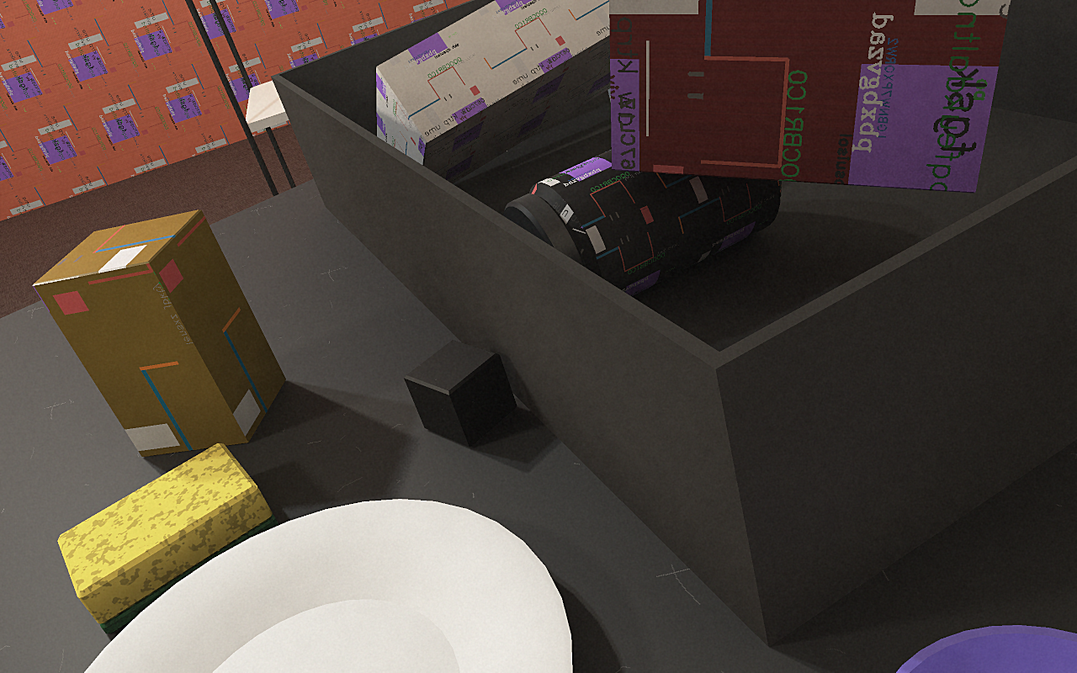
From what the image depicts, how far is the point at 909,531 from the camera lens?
1.061 feet

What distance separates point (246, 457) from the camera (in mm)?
495

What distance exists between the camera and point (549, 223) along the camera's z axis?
47.1 centimetres

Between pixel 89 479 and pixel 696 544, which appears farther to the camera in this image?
pixel 89 479

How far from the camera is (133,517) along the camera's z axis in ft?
1.400

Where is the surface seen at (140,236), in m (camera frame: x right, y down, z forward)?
(-0.213, -0.053, 0.481)

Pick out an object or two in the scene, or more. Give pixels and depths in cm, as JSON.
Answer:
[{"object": "box", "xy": [492, 81], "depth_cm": 60.4}, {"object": "cube", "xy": [461, 392], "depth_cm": 43.7}]

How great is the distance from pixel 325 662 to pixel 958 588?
23.6 centimetres

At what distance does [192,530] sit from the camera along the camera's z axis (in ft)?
1.345

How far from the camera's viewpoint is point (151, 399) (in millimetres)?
496

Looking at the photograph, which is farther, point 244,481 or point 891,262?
point 244,481

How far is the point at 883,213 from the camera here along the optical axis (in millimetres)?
532

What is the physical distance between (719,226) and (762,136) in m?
0.083

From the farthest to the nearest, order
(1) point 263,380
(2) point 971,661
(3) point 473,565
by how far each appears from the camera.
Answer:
(1) point 263,380
(3) point 473,565
(2) point 971,661

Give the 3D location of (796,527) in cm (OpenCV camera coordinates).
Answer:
(8.4, 6.2, 29.3)

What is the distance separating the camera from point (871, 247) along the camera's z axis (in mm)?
503

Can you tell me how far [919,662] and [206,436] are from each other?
38.6 centimetres

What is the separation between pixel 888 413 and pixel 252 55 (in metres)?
3.813
